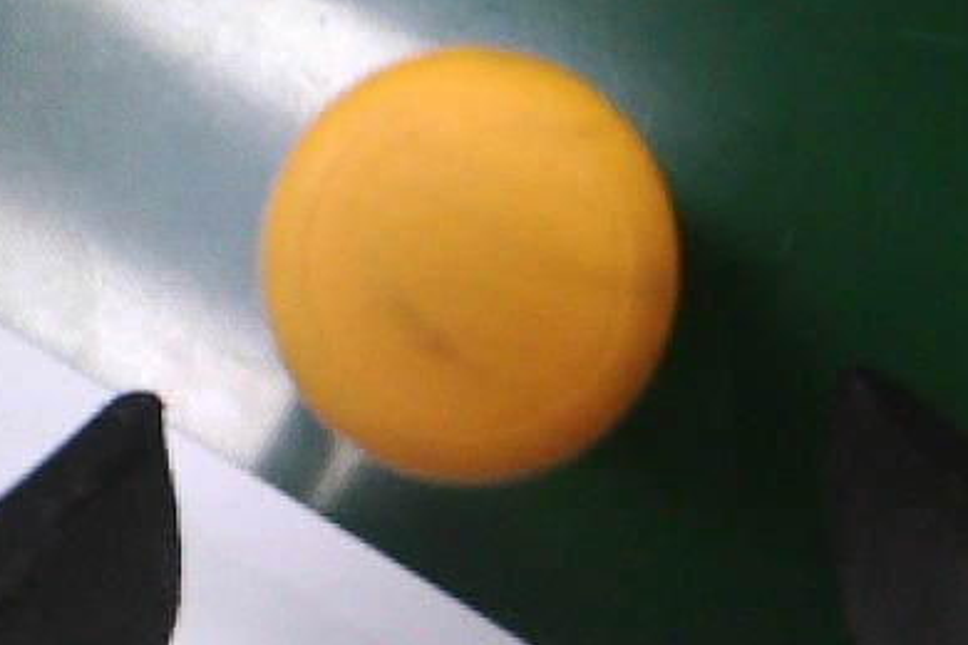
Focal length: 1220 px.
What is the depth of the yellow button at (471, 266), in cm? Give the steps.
Real size ≈ 4.0 cm
Edge pixels: (471, 50), (471, 482)
Size in pixels = 482 - 50 = 432 px
Distance from the camera = focal length × real size / size in pixels = 1220 × 4.0 / 432 = 11.3 cm
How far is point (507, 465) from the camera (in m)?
0.110
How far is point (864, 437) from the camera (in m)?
0.103
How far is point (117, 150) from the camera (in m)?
0.185
